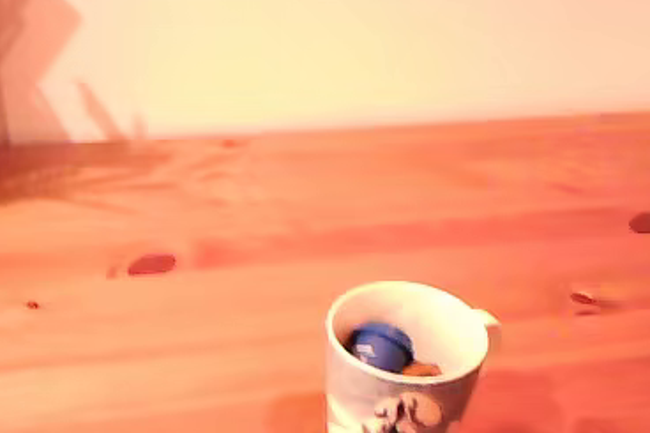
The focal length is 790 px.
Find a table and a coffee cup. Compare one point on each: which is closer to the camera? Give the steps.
Table: at (87, 389), depth: about 48.7 cm
Coffee cup: at (403, 389), depth: about 38.8 cm
Compare the depths: 38.8 < 48.7
Closer to the camera: coffee cup
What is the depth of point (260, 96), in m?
0.761
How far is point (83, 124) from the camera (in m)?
0.747
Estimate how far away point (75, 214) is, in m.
0.651
